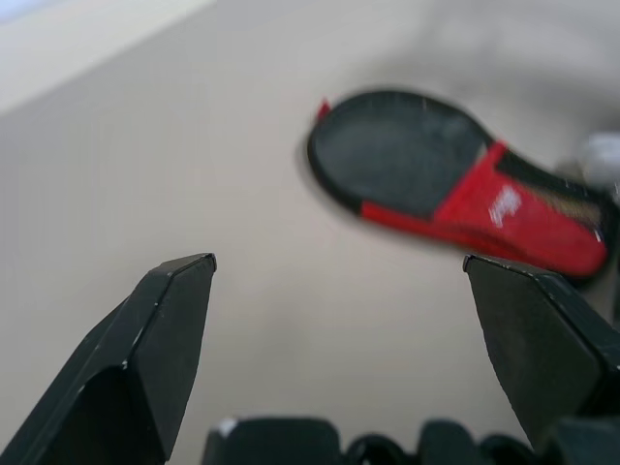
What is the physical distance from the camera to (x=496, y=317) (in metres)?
0.09

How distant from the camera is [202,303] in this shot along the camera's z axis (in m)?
0.09

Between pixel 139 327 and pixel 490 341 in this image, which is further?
pixel 490 341

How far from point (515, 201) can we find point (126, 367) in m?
0.30

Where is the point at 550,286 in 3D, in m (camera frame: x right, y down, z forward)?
(0.046, 0.010, 0.074)

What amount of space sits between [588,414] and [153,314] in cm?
7.3

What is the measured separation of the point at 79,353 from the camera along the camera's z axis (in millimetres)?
61

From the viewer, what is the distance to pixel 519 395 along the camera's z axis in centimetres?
7.7

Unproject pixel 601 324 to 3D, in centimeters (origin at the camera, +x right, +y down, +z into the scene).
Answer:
(4.9, 1.5, 6.5)

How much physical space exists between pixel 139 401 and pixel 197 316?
2.8 centimetres

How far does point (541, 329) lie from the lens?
2.83 inches

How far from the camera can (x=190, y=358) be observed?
0.08 metres

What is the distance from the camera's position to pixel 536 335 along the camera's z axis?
0.240 feet

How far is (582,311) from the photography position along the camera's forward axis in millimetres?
68

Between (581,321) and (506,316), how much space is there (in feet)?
0.06

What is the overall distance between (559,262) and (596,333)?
23.4 cm

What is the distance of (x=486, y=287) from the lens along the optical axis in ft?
0.31

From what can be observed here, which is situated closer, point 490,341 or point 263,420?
point 263,420

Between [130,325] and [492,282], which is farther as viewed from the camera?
[492,282]

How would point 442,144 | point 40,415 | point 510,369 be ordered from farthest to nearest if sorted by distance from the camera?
1. point 442,144
2. point 510,369
3. point 40,415

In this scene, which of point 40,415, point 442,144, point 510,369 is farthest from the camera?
point 442,144

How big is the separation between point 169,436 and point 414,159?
30.4 centimetres

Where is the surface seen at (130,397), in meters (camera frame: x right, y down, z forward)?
(-0.028, 0.026, 0.060)
